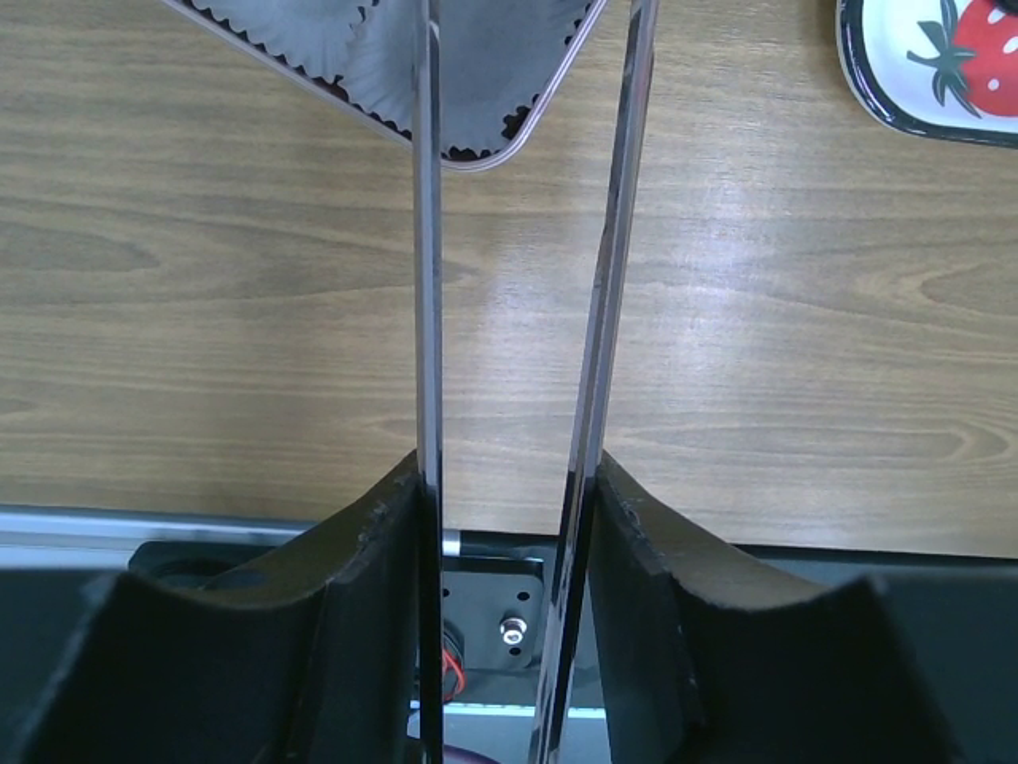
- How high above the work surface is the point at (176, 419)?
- It's 0 mm up.
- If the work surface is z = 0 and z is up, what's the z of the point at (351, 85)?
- Its height is 32 mm.
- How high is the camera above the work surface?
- It's 241 mm up.
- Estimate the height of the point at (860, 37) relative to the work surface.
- Its height is 18 mm.
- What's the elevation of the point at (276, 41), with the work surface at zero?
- It's 29 mm up.
